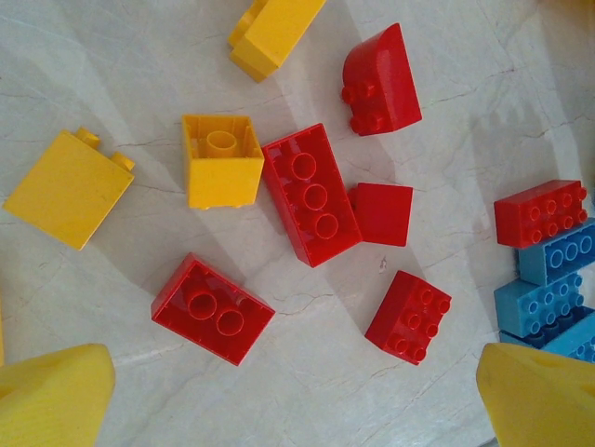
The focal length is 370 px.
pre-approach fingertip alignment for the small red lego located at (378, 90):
Right by 1.6 in and up by 2.1 in.
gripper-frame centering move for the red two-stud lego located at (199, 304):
Left by 1.7 in and down by 1.3 in.
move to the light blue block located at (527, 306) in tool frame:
Right by 6.3 in, down by 3.4 in and forward by 5.1 in.
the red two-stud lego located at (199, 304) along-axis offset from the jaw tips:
2.6 in.
